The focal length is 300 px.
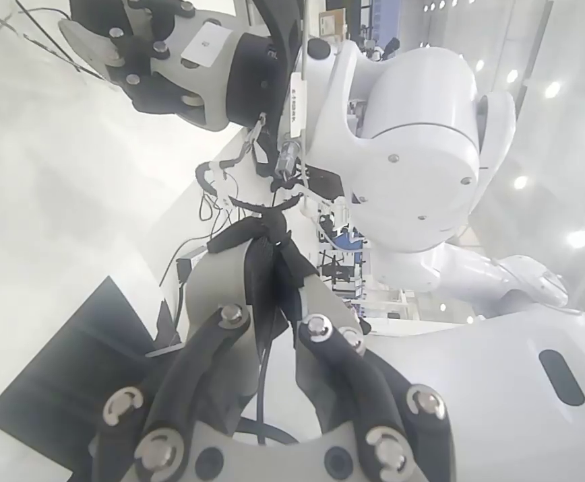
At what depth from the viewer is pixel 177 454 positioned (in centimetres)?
5.7

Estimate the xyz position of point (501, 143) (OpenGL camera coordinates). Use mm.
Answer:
(125, 58, -187)

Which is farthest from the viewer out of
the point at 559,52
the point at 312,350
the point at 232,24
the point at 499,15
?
the point at 499,15

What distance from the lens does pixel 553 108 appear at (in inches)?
179.40

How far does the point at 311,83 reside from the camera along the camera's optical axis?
0.607 feet

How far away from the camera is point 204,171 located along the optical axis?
22.0cm

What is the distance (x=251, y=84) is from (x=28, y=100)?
6.74 inches

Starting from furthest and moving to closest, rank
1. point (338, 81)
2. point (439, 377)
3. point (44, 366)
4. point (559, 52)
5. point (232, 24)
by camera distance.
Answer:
point (559, 52) > point (44, 366) > point (439, 377) > point (232, 24) > point (338, 81)

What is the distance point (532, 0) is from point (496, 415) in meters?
6.595

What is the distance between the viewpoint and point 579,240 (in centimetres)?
437.1

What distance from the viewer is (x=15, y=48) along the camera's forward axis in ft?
0.690

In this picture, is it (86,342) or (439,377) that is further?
(86,342)

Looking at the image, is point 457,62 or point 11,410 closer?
point 457,62

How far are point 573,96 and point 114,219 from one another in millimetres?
5995

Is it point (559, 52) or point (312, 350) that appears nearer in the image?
point (312, 350)

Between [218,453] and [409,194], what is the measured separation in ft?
0.617

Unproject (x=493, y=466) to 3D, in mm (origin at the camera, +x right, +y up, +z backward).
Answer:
(227, -257, -341)

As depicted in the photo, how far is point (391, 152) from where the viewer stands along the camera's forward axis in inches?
7.15

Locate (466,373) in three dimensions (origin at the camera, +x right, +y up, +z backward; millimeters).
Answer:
(231, -178, -405)

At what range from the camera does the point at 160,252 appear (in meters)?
1.359

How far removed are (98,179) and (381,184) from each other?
25.8 cm

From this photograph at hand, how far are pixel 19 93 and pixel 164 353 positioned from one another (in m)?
0.652

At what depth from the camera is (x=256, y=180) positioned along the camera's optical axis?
2516 millimetres
